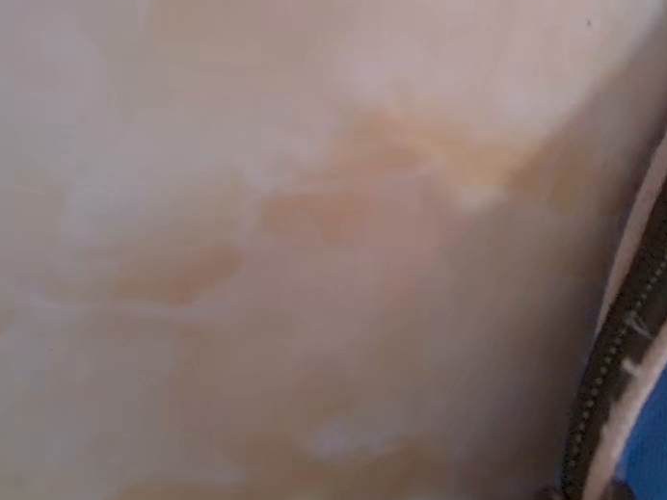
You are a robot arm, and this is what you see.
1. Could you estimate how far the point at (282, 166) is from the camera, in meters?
0.096 meters
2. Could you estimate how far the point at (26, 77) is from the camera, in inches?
3.3 inches
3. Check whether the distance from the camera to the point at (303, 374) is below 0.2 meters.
yes
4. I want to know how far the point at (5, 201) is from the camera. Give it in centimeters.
8.6 centimeters
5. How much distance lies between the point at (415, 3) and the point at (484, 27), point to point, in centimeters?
1.3 centimeters
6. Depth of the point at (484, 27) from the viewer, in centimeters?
10.3 centimeters
